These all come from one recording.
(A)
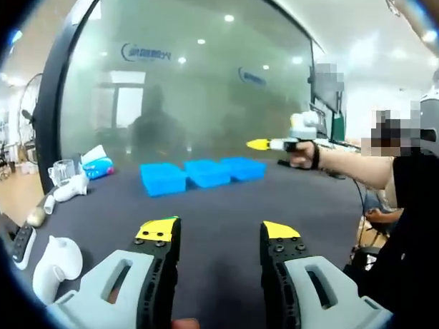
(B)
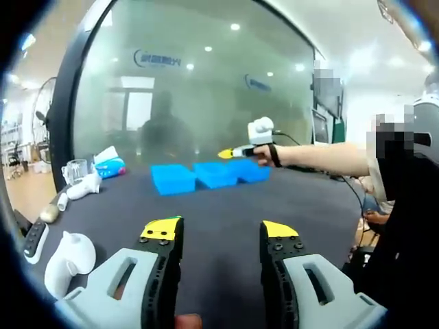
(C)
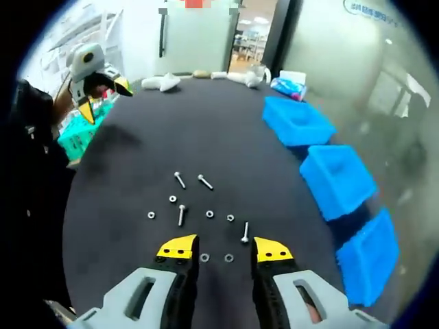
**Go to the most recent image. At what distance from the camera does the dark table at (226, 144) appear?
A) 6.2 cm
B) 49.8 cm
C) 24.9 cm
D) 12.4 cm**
C)

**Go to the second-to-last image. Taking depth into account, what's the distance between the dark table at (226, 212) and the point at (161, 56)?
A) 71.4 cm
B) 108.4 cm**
A)

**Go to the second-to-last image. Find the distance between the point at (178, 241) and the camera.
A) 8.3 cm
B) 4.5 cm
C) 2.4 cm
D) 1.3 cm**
A)

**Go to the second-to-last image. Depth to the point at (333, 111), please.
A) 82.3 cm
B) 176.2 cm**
A)

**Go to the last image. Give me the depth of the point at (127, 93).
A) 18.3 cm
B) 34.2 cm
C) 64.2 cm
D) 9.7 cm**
A)

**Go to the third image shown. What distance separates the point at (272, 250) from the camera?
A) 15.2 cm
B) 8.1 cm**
B)

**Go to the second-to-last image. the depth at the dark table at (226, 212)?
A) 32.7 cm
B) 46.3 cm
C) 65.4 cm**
A)

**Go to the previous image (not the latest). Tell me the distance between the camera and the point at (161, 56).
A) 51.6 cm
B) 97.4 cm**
A)

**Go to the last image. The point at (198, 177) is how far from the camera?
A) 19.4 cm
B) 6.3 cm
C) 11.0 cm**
A)

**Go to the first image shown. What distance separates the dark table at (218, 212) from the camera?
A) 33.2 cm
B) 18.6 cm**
A)

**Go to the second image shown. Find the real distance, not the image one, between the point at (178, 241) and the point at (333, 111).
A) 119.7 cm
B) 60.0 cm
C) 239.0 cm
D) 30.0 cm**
A)

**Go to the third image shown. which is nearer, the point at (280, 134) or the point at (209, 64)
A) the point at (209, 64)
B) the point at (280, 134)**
B)

